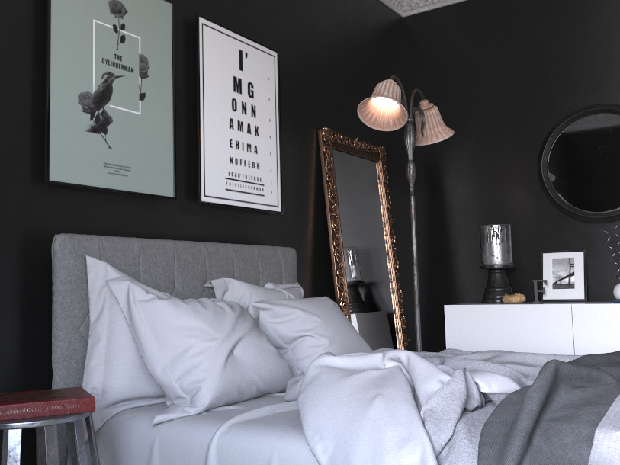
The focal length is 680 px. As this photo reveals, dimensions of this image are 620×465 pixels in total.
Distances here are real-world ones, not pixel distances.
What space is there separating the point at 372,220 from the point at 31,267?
118 inches

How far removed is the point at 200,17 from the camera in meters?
3.79

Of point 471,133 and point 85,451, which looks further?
point 471,133

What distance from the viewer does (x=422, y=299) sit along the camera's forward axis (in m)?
6.03

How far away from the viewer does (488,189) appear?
5.76m

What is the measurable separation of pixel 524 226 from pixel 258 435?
3.94 meters

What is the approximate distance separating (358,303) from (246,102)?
172 centimetres

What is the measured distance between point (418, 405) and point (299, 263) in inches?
97.1

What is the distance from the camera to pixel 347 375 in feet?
7.61

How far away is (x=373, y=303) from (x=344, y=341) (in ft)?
5.74

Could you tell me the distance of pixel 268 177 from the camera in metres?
4.23

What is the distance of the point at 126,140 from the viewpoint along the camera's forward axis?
3.26 m

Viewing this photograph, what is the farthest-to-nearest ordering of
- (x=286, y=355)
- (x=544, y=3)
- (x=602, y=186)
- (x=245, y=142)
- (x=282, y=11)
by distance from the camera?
(x=544, y=3), (x=602, y=186), (x=282, y=11), (x=245, y=142), (x=286, y=355)

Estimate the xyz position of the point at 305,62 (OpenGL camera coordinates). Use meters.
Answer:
(-0.03, 1.21, -4.79)

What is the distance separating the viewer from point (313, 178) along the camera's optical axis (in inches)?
188

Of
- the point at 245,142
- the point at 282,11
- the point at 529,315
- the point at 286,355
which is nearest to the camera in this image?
the point at 286,355

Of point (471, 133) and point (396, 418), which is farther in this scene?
point (471, 133)

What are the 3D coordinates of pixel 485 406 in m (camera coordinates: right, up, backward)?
(0.56, -0.55, -2.18)

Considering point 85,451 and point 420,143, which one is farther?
point 420,143

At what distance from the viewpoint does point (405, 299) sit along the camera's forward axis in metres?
5.91

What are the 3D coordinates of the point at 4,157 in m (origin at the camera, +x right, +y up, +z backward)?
(-1.26, 0.31, -2.76)

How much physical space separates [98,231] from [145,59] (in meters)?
0.92

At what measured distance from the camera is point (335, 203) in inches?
190
